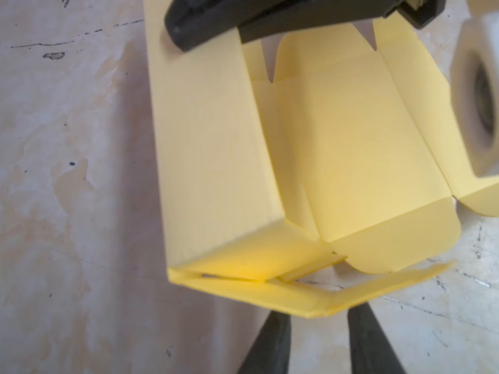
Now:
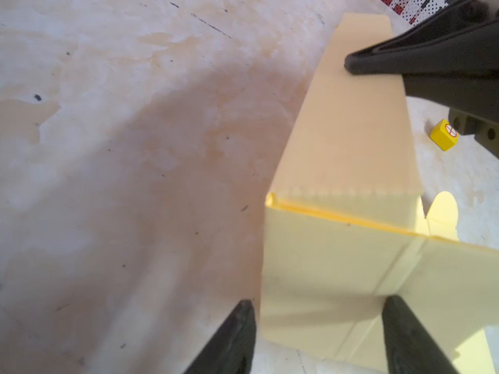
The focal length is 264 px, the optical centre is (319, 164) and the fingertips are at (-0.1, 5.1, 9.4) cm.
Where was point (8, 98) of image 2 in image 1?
[58, 176]
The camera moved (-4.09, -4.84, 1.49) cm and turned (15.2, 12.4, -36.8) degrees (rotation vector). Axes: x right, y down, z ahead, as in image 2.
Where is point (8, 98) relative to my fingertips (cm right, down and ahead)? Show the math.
In image 1: (58, 176)
Lens distortion: small, but non-square pixels can throw off triangulation
Estimated depth ≈ 15.8 cm
Right of the camera ≈ -18.7 cm
Down from the camera ≈ -3.7 cm
Offset = (right, down, depth) - fingertips = (-18.7, -3.7, 15.8) - (-0.1, 5.1, 9.4) = (-18.6, -8.8, 6.4) cm
If I closed now, would that point be between the fingertips? no
